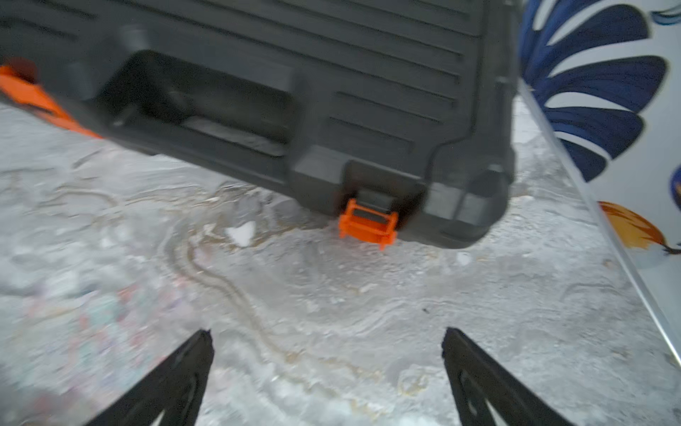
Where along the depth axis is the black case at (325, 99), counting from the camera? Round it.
14 cm
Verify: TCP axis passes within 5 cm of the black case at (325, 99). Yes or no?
No
